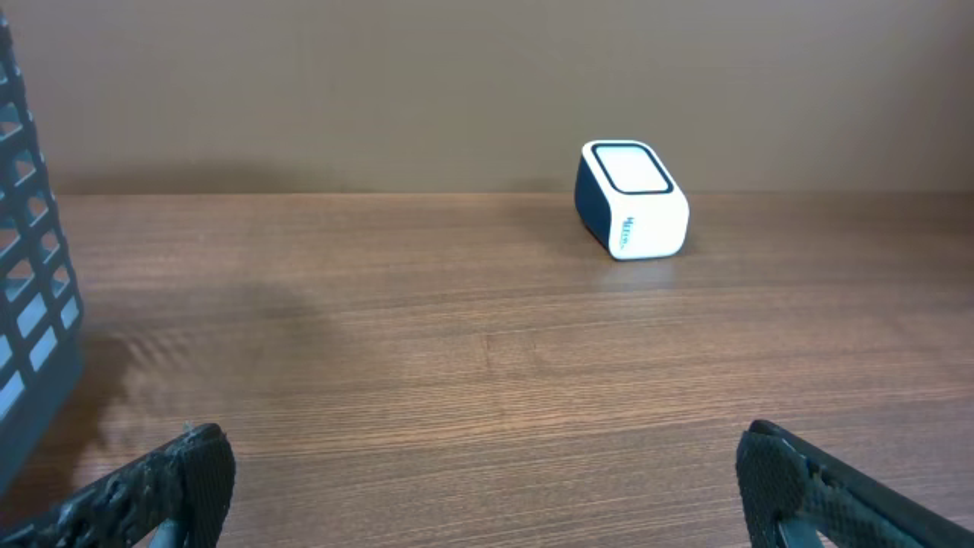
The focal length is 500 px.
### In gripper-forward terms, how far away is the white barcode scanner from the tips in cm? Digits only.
39.2

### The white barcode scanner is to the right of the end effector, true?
yes

